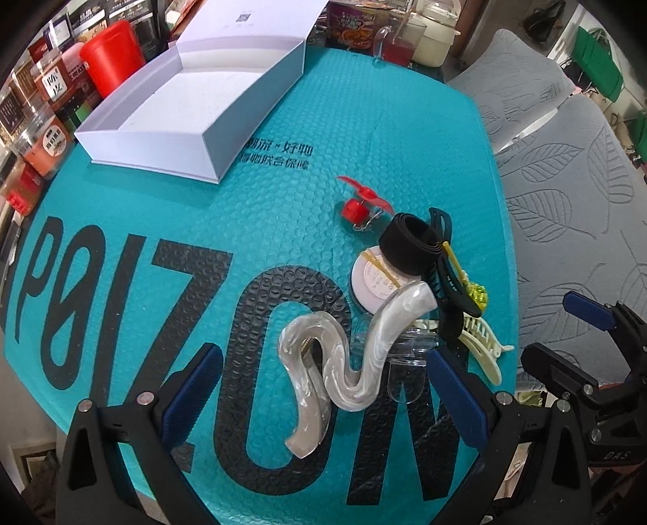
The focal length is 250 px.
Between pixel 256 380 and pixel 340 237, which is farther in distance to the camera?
pixel 340 237

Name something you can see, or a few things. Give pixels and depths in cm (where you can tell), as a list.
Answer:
- wavy pearl-white hair clip (344,364): 12.4 cm
- teal mat (202,250): 17.6 cm
- open white box (194,105): 22.7 cm
- red canister (111,61)
- red propeller toy (358,202): 17.8 cm
- black clip (449,283): 15.9 cm

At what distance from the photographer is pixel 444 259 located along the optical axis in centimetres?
16.4

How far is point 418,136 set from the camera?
23.9 cm

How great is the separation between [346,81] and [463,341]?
337mm

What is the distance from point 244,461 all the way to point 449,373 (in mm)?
146

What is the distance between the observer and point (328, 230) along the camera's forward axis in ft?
0.63

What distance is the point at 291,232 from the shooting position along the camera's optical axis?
188 mm

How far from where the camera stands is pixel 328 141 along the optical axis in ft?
0.73

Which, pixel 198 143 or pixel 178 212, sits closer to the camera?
pixel 198 143

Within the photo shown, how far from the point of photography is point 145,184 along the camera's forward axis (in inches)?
7.45

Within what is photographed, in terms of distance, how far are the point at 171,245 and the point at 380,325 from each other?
168 millimetres

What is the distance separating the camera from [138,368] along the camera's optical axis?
141 mm

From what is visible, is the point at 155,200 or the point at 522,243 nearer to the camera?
the point at 155,200

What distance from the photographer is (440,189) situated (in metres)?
0.22

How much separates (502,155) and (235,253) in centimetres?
46.2

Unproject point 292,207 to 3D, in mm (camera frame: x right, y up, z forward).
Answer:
(-24, 53, 195)

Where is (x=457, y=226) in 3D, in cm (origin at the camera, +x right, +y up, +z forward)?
(12.7, 4.4, 20.6)
